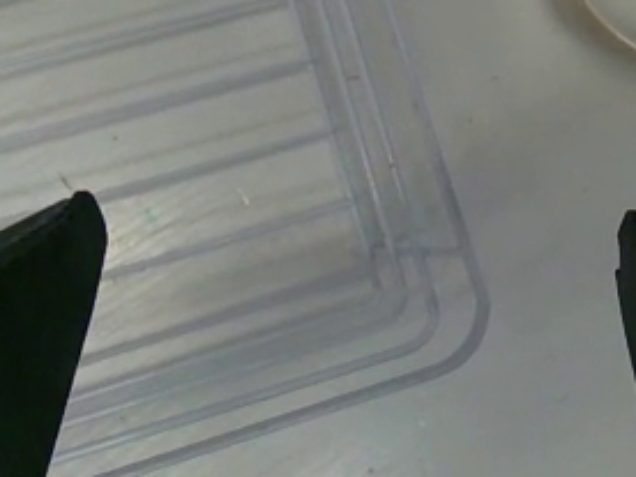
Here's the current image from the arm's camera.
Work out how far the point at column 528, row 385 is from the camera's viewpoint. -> roughly 39.5 centimeters
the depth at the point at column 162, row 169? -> roughly 38.2 centimeters
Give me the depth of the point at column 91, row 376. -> roughly 38.0 centimeters
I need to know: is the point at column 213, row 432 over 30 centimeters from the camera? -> yes
